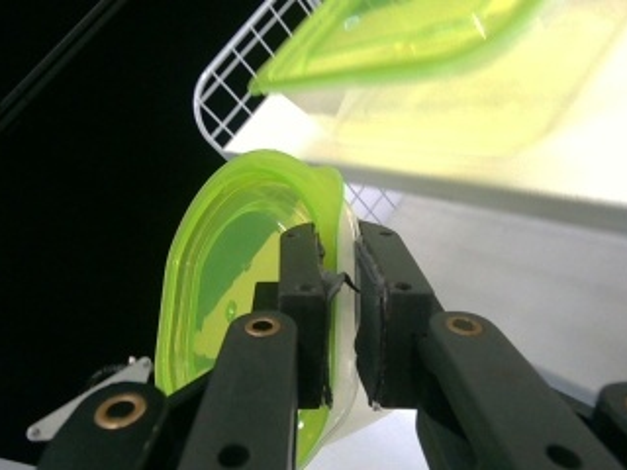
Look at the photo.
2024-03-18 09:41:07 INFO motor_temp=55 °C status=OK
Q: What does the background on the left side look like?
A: Very dark, almost black.
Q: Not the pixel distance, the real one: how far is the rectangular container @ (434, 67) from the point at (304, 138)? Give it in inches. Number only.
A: 5.4
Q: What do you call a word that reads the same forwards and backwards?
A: It is called a palindrome.
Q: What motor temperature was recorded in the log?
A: The log recorded a motor temperature of 55 °C.
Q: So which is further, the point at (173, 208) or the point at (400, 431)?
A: point at (173, 208)
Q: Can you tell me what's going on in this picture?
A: A black two-jawed gripper is holding the edge of a container with a bright green lid, with another green-lidded container and a white wire rack nearby.
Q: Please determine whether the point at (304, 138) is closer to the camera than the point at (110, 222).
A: yes
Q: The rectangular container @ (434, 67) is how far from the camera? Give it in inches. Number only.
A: 5.1
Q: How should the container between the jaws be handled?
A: Gently, keeping a steady grip on its edge.
